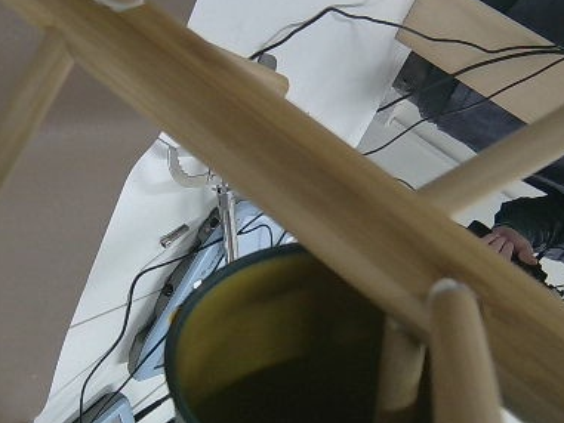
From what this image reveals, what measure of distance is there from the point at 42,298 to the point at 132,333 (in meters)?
0.432

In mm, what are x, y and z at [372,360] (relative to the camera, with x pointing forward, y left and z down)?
(196, -26, 43)

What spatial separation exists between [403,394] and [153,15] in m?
0.107

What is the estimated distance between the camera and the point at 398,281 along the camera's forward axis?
13.8cm

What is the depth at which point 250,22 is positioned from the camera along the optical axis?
67.5cm

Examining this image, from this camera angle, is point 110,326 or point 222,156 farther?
point 110,326

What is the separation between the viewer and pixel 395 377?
0.484ft

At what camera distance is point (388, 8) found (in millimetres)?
915

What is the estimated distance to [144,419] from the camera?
3.749 feet

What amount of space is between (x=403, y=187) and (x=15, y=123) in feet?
0.316

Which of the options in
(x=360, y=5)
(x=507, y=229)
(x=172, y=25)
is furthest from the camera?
(x=507, y=229)

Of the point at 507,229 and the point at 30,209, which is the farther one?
the point at 507,229

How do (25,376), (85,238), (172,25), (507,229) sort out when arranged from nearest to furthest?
(172,25) < (85,238) < (25,376) < (507,229)

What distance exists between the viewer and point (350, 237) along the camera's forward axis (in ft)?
0.467

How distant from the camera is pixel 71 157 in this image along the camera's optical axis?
417mm

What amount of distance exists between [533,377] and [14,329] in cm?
42.9

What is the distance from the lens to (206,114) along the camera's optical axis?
0.157 m

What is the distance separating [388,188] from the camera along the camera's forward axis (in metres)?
0.145

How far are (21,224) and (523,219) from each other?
3.570 feet

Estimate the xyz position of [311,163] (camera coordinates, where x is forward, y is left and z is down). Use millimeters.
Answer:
(148, -6, -10)

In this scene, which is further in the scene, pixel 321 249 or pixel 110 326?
pixel 110 326

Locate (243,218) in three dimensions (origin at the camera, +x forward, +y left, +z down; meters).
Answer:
(0.888, 0.050, 0.009)

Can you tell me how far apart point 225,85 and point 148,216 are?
2.015ft
